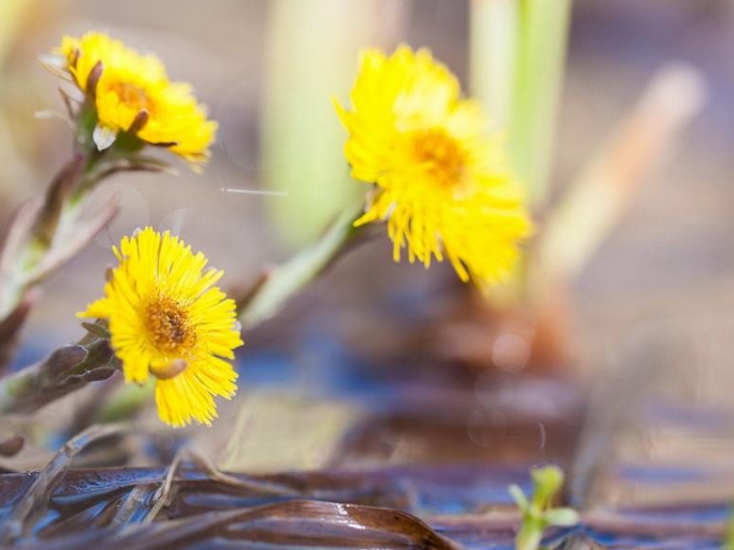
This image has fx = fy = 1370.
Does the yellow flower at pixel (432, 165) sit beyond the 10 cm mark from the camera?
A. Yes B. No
A
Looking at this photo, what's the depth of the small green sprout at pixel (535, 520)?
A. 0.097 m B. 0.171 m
B
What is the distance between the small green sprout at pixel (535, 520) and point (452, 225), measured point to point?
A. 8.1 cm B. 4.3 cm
B
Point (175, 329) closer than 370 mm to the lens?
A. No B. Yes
B
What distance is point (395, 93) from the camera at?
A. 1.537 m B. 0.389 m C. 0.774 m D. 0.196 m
D
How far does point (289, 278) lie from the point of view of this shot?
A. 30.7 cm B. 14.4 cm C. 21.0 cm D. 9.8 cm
C
